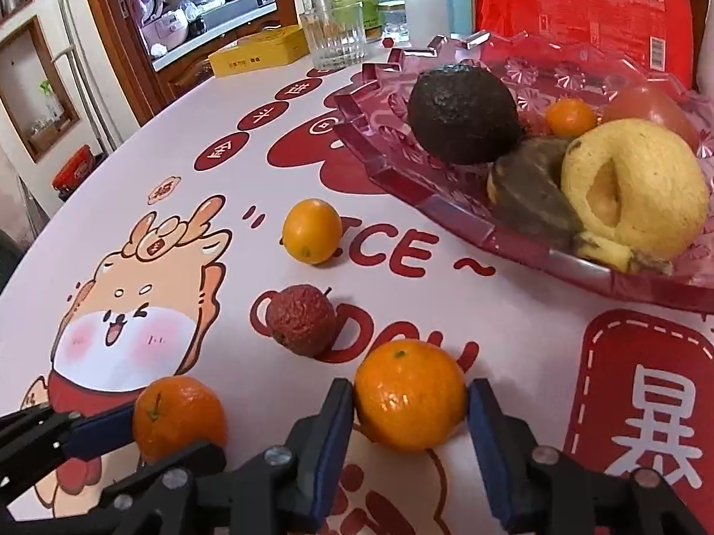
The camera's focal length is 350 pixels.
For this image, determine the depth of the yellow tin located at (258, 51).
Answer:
41.9cm
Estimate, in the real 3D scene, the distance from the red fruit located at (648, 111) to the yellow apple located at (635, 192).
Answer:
10.8cm
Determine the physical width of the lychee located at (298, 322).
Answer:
3.4cm
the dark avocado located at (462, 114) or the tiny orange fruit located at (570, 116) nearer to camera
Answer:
the dark avocado
